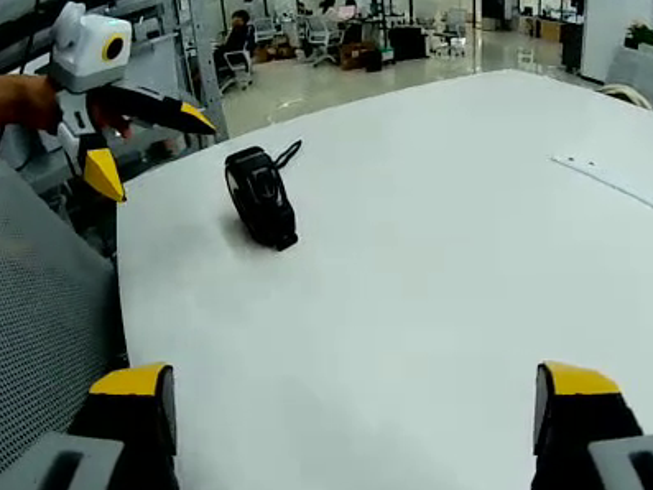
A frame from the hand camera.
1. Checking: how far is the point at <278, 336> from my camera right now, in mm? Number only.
263
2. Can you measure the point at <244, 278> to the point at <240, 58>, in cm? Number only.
450.4
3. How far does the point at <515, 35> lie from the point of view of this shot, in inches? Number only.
185.9
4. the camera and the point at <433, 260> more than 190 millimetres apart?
Yes.
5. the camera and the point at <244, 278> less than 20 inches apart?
Yes.
